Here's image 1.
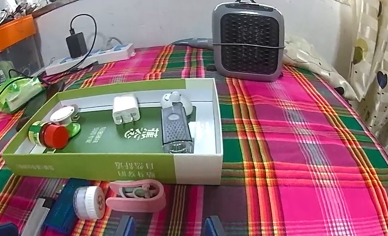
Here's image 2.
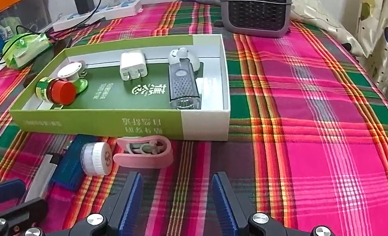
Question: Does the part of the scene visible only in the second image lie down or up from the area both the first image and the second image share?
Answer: down

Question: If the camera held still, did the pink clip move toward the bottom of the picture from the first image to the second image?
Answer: no

